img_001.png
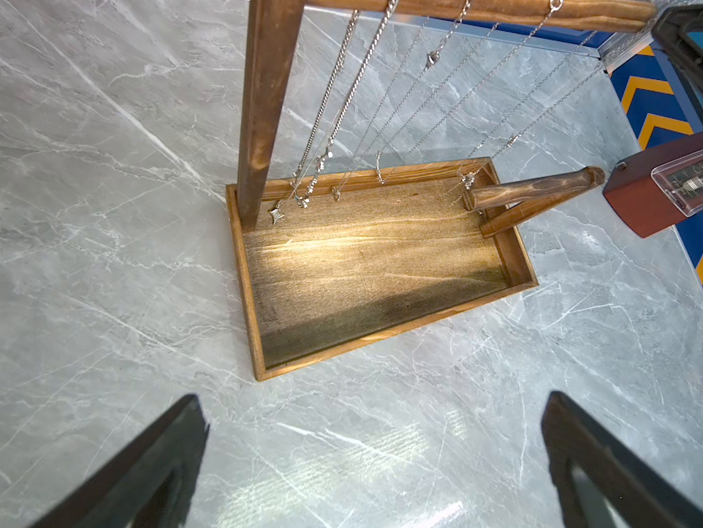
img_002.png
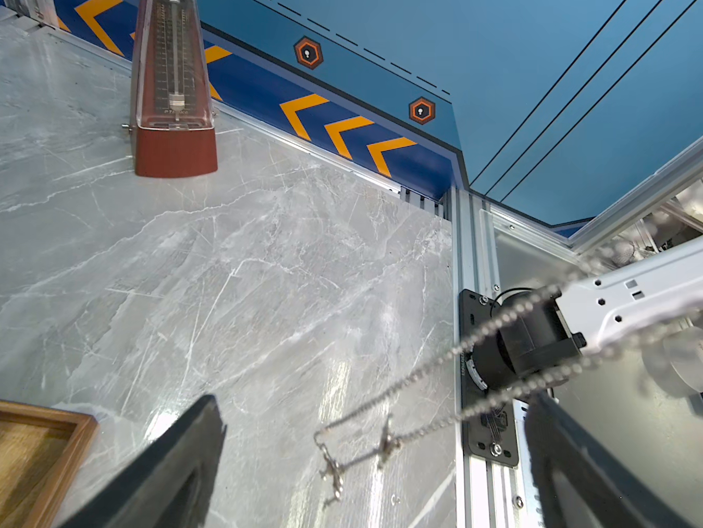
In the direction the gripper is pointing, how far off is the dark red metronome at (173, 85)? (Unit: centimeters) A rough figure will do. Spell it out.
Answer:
thirty-three centimetres
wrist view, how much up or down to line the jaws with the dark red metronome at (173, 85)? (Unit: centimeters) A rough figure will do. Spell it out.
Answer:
three centimetres up
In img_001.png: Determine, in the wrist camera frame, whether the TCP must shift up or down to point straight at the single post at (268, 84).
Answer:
up
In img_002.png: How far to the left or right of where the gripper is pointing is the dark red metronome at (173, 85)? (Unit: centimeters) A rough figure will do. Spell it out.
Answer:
twenty-two centimetres to the left
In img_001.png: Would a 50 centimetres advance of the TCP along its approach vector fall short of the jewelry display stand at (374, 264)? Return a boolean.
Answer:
false
